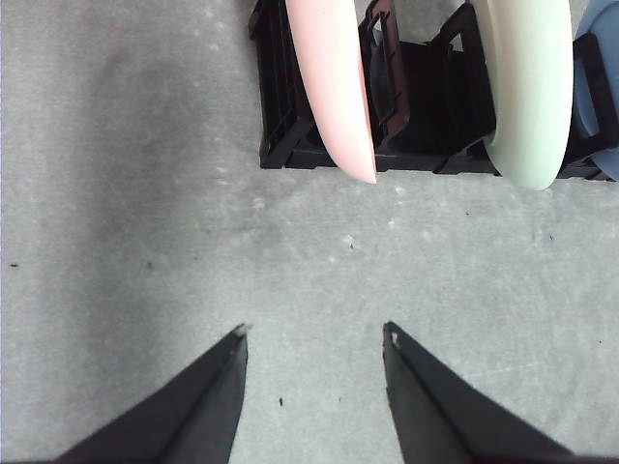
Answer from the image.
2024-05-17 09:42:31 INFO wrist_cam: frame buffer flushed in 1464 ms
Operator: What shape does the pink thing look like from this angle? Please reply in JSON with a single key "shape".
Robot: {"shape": "long, narrow and curved"}
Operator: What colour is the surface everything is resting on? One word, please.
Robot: Grey
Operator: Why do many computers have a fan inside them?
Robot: A fan moves air over hot parts such as the processor to keep them from overheating.
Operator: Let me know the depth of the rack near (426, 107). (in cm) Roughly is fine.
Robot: 38
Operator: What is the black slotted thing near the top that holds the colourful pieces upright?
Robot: A dish rack
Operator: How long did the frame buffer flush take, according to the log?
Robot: 1464 ms
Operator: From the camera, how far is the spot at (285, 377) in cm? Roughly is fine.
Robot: 30
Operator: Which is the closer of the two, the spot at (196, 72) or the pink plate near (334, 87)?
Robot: pink plate near (334, 87)
